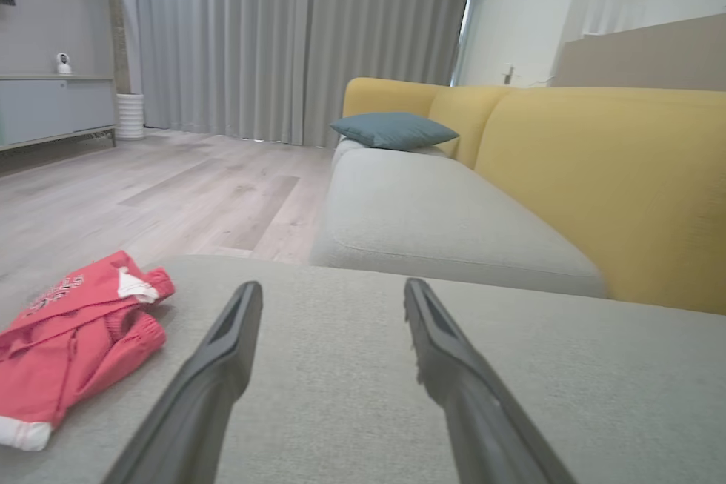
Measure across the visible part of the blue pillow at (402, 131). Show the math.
Actual size ≈ 64.8 cm
Edges: (331, 124), (458, 137)
Size in the image = √((458 - 331)² + (137 - 124)²) = 128 px
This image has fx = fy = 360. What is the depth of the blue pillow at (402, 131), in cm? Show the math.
Distance from the camera = focal length · actual size / size in the image = 360 · 64.8 / 128 = 182.2 cm
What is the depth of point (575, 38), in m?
1.530
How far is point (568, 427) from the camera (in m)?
0.268
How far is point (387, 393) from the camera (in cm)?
28.6
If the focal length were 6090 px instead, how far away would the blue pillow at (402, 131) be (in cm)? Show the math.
Distance from the camera = focal length · actual size / size in the image = 6090 · 64.8 / 128 = 3083.1 cm
